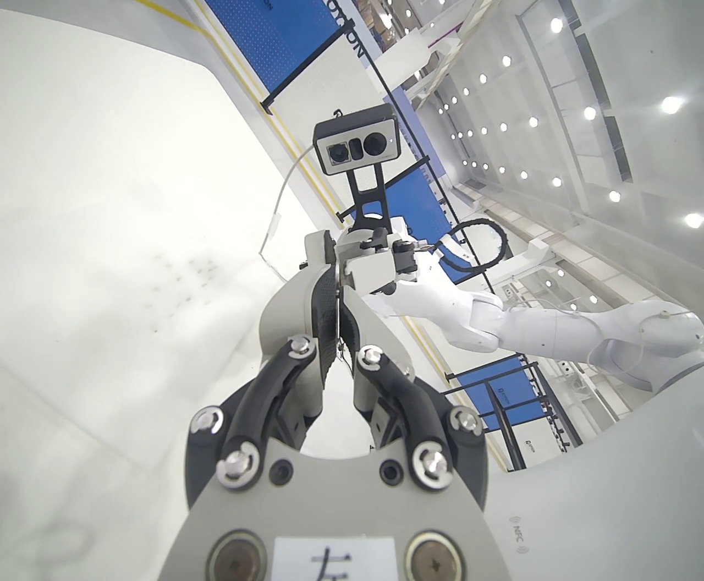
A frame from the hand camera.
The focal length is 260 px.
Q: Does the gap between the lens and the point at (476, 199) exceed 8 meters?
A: No.
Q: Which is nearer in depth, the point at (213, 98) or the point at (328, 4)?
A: Pretty sure it's the point at (213, 98).
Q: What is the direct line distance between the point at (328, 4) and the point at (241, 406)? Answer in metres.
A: They're about 3.27 meters apart.
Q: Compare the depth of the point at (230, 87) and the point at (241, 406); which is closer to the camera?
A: It looks like the point at (241, 406) is nearer.
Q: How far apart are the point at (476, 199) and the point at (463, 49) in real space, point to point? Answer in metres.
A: I'd say 3.13 meters.
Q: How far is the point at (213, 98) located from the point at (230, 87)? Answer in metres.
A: Straight line: 2.47 meters.
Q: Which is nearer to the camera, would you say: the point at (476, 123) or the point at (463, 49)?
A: The point at (463, 49) is closer to the camera.
